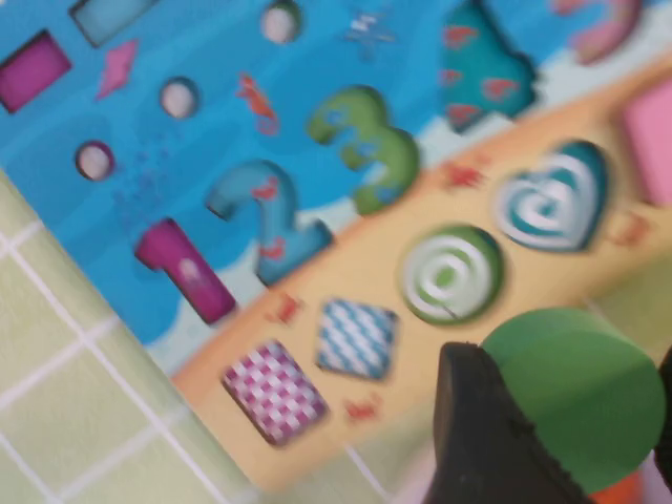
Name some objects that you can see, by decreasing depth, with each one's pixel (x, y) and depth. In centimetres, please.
pink puzzle piece: [269, 385], 22.0 cm
wooden number puzzle board: [362, 264], 20.9 cm

